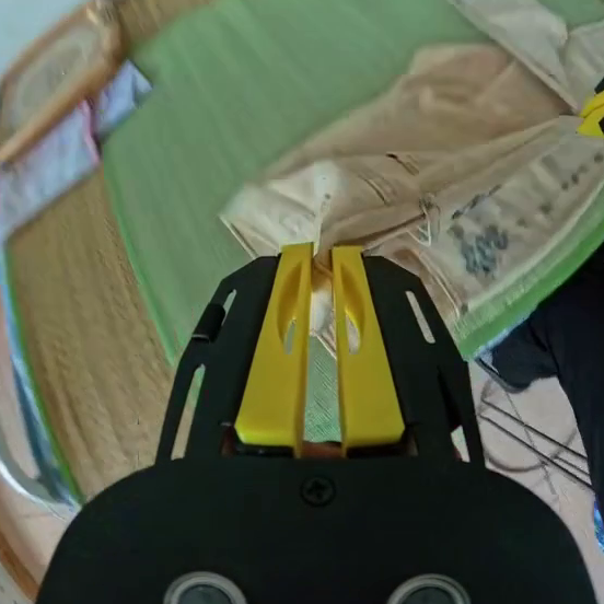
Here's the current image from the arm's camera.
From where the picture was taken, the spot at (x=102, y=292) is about 0.455 m away.
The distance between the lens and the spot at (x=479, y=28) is 0.377 m.
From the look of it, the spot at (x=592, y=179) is 0.332 m from the camera.
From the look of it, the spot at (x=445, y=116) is 0.378 m from the camera.
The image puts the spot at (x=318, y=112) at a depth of 0.417 m.
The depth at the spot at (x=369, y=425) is 0.068 m.
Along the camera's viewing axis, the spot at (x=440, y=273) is 0.348 m out.
